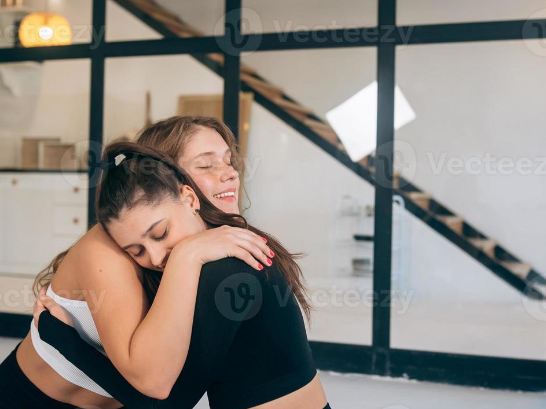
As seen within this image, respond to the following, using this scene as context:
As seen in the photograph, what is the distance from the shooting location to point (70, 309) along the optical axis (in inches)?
58.0

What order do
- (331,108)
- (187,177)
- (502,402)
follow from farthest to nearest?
(331,108) → (502,402) → (187,177)

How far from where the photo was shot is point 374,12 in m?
3.92

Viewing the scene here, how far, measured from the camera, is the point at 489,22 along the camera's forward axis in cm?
372

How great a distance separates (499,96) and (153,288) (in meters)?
2.85

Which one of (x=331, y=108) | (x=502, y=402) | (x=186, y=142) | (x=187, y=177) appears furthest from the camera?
(x=331, y=108)

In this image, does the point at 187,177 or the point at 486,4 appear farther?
the point at 486,4

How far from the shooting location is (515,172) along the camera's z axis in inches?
146

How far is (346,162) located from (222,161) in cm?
189

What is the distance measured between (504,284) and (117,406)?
2.61 metres

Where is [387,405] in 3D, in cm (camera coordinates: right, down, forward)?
(56, 99, 333)

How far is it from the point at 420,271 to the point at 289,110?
1.25 meters

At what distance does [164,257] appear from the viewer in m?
1.33

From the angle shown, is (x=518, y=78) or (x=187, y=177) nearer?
(x=187, y=177)

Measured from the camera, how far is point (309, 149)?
408 centimetres

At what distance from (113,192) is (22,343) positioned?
685mm

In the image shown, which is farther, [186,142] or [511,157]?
[511,157]

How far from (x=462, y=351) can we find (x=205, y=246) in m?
2.91

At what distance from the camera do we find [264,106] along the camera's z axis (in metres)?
4.14

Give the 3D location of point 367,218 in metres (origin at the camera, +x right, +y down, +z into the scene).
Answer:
(0.56, 0.08, 3.95)

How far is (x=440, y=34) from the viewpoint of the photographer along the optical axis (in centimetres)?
379

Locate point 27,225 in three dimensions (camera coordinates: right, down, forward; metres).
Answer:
(-1.74, 0.15, 4.76)

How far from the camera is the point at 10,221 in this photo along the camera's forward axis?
15.7ft
